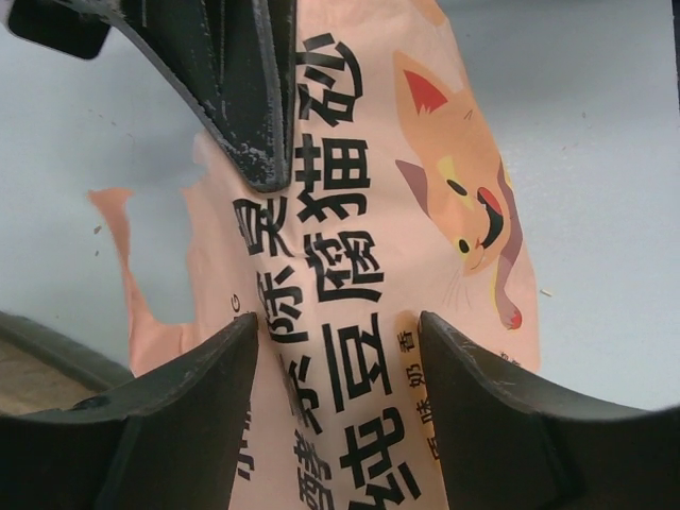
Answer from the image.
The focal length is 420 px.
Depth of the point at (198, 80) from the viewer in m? Approx. 0.132 m.
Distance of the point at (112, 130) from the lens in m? Approx. 0.342 m.
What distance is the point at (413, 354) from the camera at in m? Approx. 0.140 m.
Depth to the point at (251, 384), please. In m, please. Approx. 0.126 m.
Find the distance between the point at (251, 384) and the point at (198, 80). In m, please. Approx. 0.097 m.
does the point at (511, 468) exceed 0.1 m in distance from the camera No.
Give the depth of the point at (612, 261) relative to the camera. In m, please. Approx. 0.268 m.
